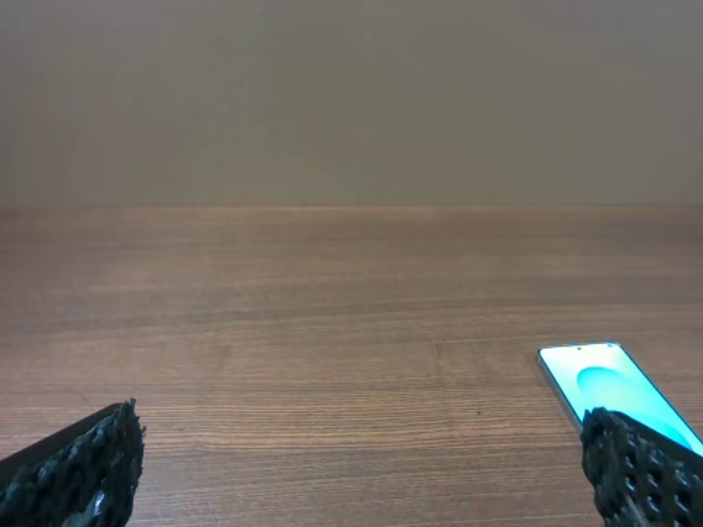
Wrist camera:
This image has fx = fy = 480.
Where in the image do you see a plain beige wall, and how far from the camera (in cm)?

<372, 88>, 56 cm

